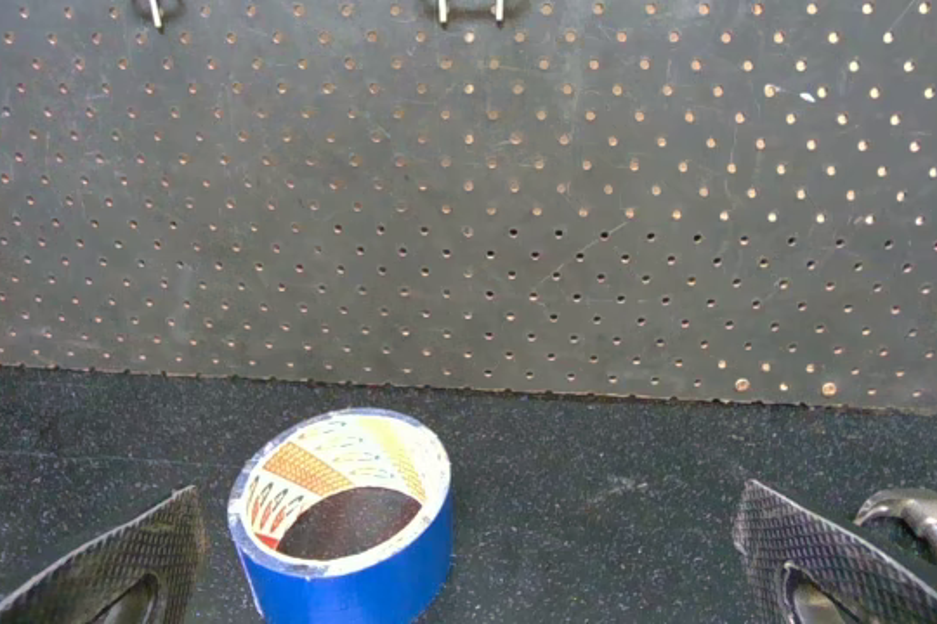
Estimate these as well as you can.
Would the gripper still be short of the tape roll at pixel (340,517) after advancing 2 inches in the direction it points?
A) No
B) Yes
B
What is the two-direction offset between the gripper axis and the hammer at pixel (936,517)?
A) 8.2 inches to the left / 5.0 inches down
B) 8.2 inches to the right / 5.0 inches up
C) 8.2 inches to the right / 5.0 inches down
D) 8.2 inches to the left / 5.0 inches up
C
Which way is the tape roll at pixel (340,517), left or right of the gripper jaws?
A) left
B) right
A
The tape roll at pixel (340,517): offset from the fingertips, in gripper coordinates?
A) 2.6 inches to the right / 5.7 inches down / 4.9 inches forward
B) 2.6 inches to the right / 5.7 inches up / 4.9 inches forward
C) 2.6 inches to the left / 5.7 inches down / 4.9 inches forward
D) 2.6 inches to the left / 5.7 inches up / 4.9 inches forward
C
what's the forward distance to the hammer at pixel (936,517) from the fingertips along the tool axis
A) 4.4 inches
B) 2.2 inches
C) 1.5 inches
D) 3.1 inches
A
